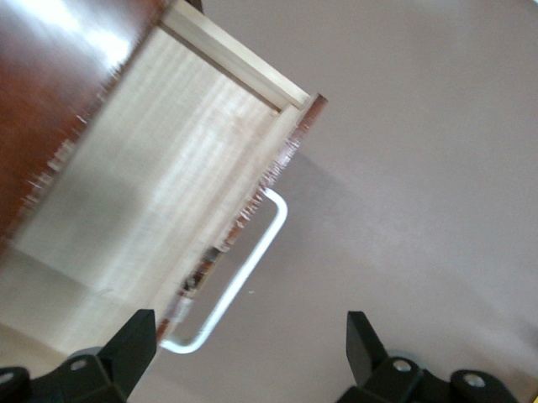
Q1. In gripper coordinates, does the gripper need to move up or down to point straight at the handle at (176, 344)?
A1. down

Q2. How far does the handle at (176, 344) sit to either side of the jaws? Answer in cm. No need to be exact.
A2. left: 7 centimetres

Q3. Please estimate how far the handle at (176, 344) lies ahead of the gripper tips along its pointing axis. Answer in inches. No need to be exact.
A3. approx. 4 inches

